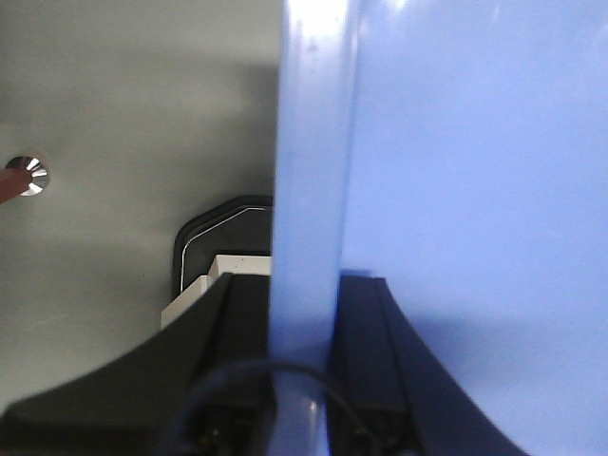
### Looking at this photo, what's the depth of the surface at (416, 312)?
13.8 centimetres

### How far from the camera would you say the surface at (172, 78) is?
100.5 centimetres

### From where this photo was taken, how far away is the surface at (288, 218)?
9.7 centimetres

### Give an estimate of the distance between the surface at (379, 293) and the surface at (416, 312).
3.2 centimetres

### Relative to the surface at (366, 425), how far back does the surface at (379, 293) sit?
3.6 centimetres

